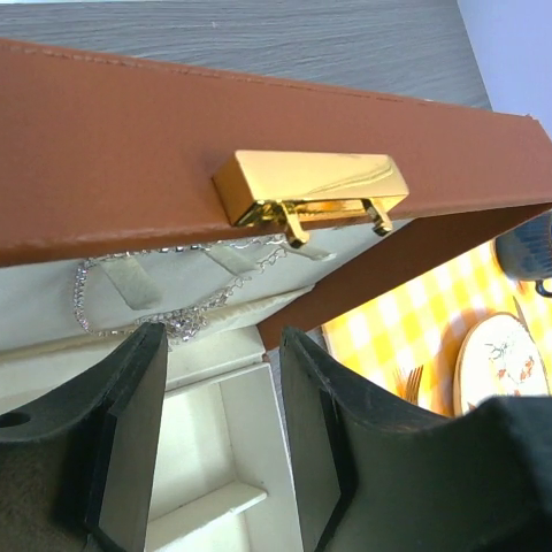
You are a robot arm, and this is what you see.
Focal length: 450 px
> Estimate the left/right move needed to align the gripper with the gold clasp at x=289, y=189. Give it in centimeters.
Should be 1.0 cm to the right.
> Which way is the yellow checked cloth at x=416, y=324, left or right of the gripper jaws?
Right, no doubt.
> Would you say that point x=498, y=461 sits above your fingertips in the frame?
No.
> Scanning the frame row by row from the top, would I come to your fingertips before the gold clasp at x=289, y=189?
No.
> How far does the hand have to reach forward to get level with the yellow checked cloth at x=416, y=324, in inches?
That'd be 6.4 in.
